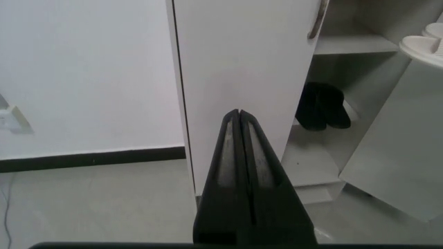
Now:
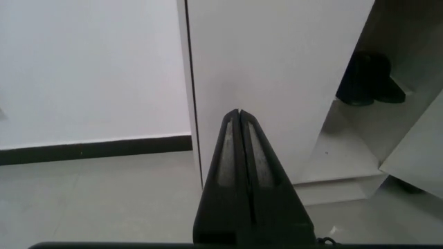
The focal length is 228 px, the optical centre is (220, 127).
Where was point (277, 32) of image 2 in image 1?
[243, 89]
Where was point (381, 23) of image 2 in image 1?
[340, 61]
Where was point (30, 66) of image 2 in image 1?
[57, 92]
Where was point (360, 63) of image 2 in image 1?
[320, 94]
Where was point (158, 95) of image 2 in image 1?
[159, 114]
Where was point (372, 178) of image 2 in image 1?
[336, 184]
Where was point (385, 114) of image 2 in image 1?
[343, 133]
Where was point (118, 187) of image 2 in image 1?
[126, 190]
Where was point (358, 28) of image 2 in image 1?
[300, 85]
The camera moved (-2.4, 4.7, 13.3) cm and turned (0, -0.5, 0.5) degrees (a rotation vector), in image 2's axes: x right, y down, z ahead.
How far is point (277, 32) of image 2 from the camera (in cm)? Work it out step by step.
Same point in image 1: (243, 89)
Lens distortion: small
Without the rotation = (243, 89) rotated by (0, 0.5, -0.5) degrees = (245, 89)
Disparity in y = 89 - 32 = 57 px
Pixels from centre = 89 - 127 = -38 px
Depth = (focal length × move down - pixels from centre × move ahead) / disparity = (228 × 4.7 - (-38) × 13.3) / 57 = (1071.6 - (-505.4)) / 57 = 1577 / 57 = 27.7 cm
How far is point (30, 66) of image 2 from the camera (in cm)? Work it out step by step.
Same point in image 1: (57, 92)
Lens distortion: small
Without the rotation = (57, 92) rotated by (0, 0.5, -0.5) degrees = (60, 94)
Disparity in x = 60 - 30 = 30 px
Pixels from centre = 60 - 220 = -160 px
Depth = (focal length × move right - pixels from centre × move ahead) / disparity = (228 × (-2.4) - (-160) × 13.3) / 30 = (-547.2 - (-2128)) / 30 = 1580.8 / 30 = 52.7 cm
